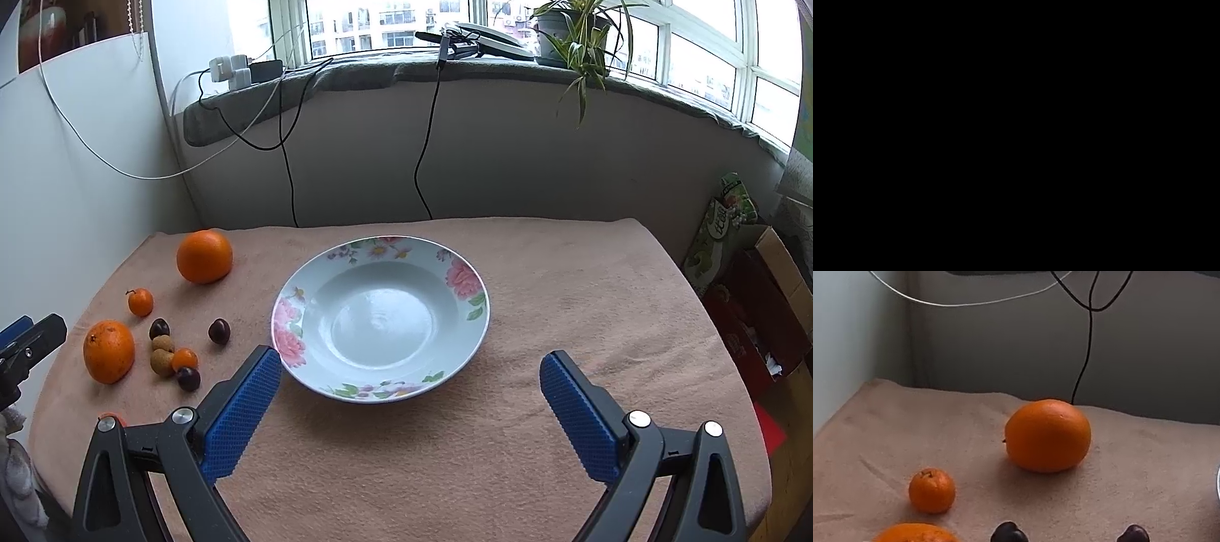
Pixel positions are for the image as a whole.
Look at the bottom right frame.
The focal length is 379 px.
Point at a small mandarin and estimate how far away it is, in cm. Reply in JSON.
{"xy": [932, 490], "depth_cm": 27.4}
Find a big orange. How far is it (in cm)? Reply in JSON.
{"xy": [1048, 435], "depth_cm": 31.1}
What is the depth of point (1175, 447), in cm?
38.3
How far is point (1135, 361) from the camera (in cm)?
52.7
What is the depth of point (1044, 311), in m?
0.500
